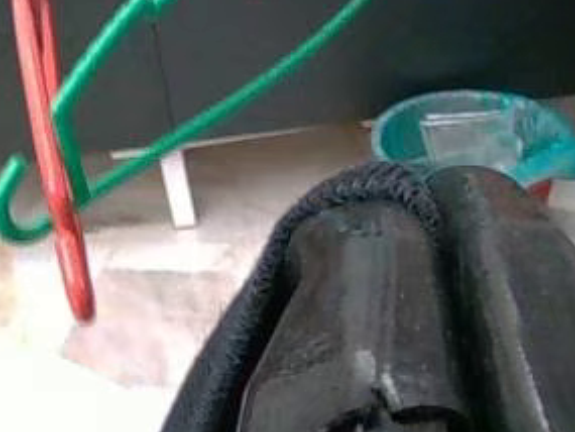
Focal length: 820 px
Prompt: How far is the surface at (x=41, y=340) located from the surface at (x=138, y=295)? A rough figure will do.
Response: 16 centimeters.

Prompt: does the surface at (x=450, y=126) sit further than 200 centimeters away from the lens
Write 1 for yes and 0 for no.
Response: 0

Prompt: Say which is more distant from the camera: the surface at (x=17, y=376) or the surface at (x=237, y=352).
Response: The surface at (x=17, y=376).

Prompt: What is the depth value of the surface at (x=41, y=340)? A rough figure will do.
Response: 123 centimeters.

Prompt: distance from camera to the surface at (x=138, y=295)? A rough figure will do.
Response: 129 centimeters.

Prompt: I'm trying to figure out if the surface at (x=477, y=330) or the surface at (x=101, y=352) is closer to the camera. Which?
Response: The surface at (x=477, y=330).

